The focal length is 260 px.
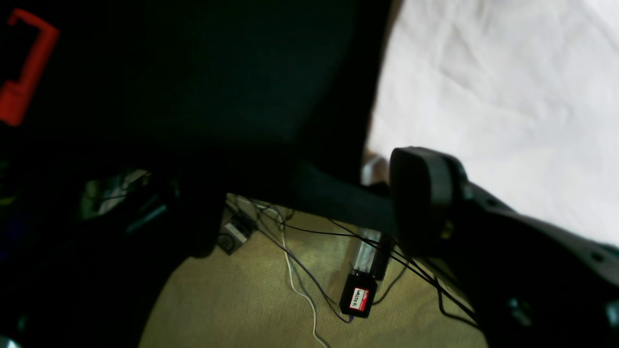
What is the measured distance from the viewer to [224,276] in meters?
0.941

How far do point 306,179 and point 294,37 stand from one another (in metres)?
0.078

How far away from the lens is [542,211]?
0.168 meters

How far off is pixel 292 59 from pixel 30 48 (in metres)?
0.129

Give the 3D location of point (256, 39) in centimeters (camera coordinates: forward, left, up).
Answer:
(14.1, 3.2, 7.4)

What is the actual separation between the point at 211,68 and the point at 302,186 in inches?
3.21

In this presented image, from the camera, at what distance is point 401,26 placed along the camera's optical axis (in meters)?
0.145

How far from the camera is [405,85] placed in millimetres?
150

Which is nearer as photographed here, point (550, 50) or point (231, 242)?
point (550, 50)

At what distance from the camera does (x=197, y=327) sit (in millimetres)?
952

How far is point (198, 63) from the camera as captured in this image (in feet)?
0.460

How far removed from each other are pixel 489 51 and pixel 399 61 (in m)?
0.054

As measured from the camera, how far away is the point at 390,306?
39.69 inches

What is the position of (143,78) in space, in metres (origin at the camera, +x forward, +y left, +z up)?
(0.139, 0.091, 0.053)

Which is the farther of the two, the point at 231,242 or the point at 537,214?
the point at 231,242

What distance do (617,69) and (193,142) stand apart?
261 millimetres

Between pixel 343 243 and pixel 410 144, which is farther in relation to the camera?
pixel 343 243

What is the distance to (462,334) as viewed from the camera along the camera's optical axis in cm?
104.7

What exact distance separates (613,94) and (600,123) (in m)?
0.019

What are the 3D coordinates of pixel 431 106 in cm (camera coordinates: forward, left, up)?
(15.4, -6.8, 4.1)

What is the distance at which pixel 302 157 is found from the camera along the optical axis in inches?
6.00
